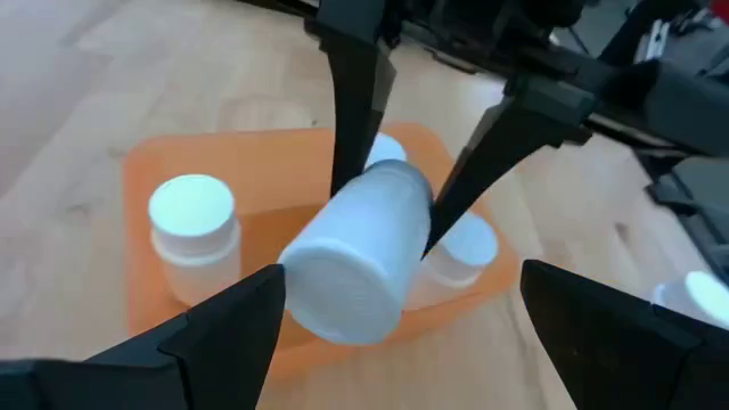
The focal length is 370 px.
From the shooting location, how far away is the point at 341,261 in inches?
3.97

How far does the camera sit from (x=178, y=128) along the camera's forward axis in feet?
0.936

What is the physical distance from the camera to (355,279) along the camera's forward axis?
0.335ft

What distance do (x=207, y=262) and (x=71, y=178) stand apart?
14.3 cm

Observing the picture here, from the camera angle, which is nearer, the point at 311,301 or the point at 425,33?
the point at 311,301

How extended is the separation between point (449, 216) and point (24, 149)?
0.277 m

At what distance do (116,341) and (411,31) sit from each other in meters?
0.204

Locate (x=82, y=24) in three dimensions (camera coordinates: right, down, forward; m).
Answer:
(-0.258, -0.167, 0.330)

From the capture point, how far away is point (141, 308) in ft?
0.650

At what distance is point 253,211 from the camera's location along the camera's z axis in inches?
10.04

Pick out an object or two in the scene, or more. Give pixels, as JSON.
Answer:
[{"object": "basket", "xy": [144, 182]}]

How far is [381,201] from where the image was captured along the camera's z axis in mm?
125

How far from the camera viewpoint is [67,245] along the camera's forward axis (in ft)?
0.688

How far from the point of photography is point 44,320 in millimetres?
184

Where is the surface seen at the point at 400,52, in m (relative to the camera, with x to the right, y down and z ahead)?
(0.040, -0.189, 0.447)

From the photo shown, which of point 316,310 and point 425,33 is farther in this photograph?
point 425,33

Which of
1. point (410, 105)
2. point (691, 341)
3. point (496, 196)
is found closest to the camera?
point (691, 341)

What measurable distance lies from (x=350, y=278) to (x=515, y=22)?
9.6 centimetres
